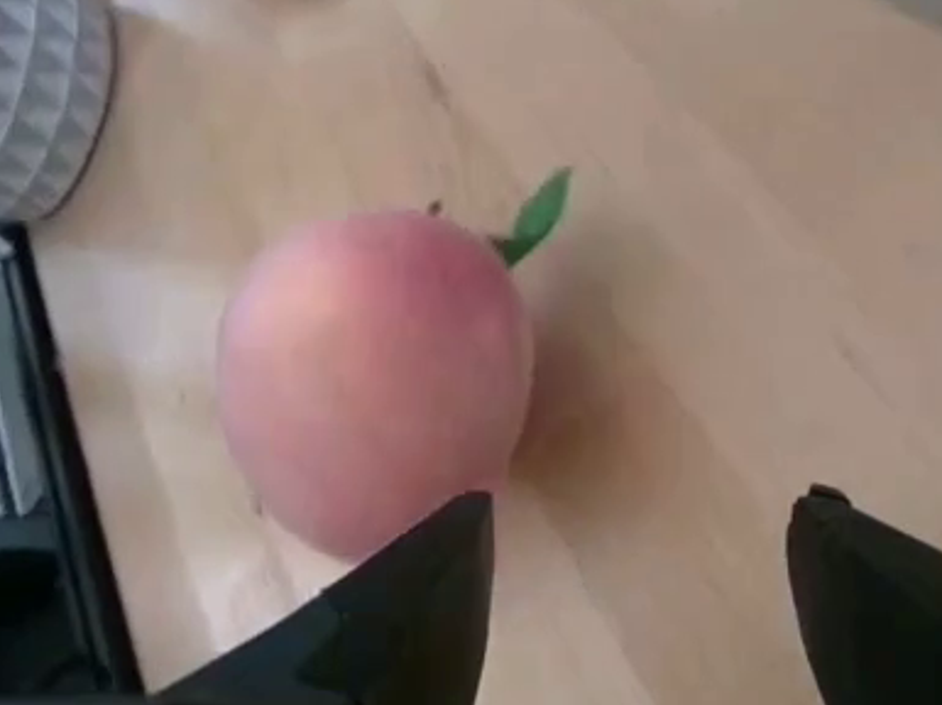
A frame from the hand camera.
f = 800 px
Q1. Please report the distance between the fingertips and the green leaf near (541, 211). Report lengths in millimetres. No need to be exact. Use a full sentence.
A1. The green leaf near (541, 211) lies roughly 133 millimetres from the fingertips.

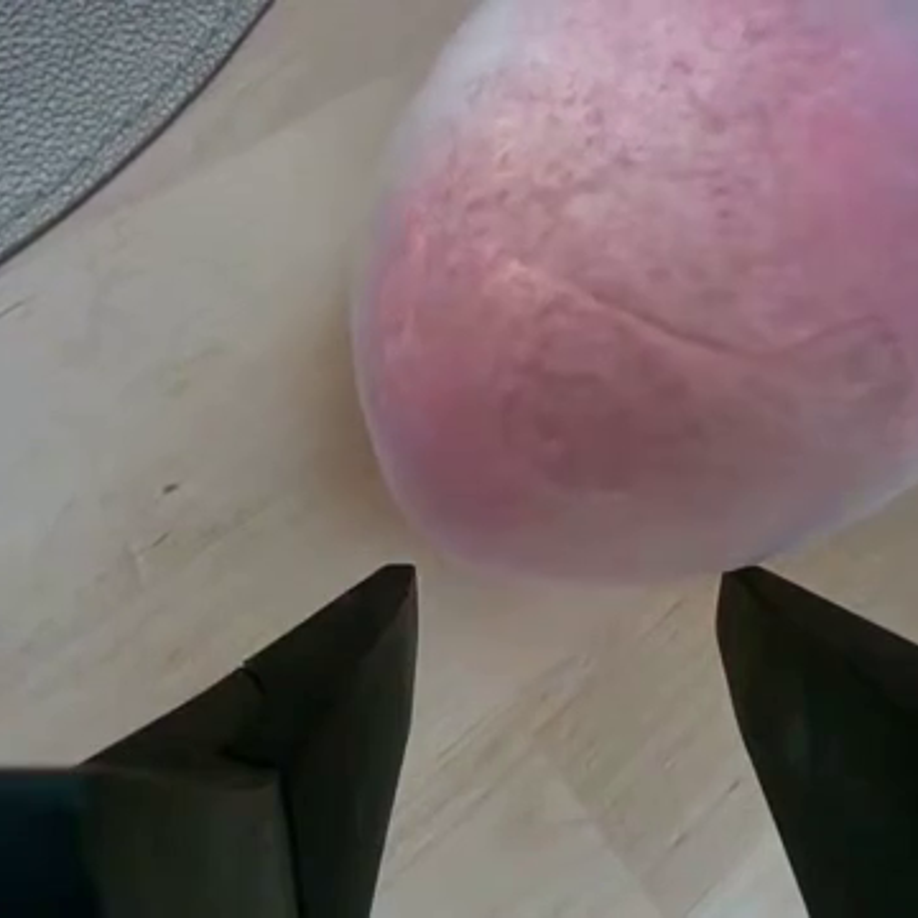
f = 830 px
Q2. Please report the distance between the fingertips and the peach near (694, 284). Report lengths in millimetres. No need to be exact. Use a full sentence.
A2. The peach near (694, 284) lies roughly 47 millimetres from the fingertips.

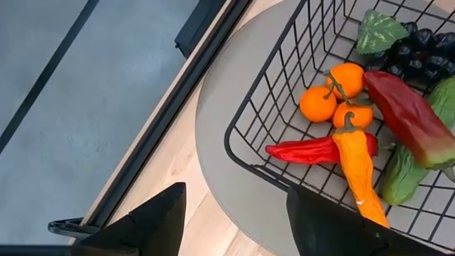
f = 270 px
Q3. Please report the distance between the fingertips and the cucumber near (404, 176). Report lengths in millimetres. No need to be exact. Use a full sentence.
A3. The cucumber near (404, 176) lies roughly 273 millimetres from the fingertips.

